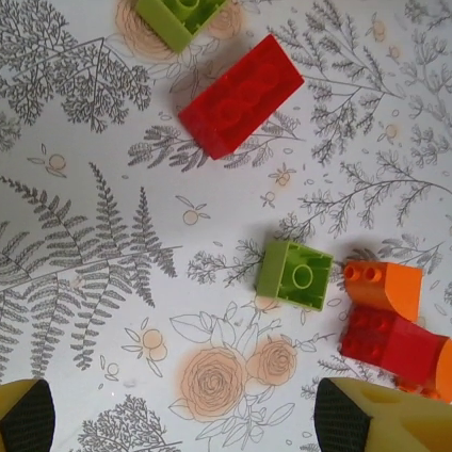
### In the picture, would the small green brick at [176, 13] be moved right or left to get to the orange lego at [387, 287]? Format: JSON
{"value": "right"}

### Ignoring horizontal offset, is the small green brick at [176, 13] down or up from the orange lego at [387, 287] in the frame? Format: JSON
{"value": "up"}

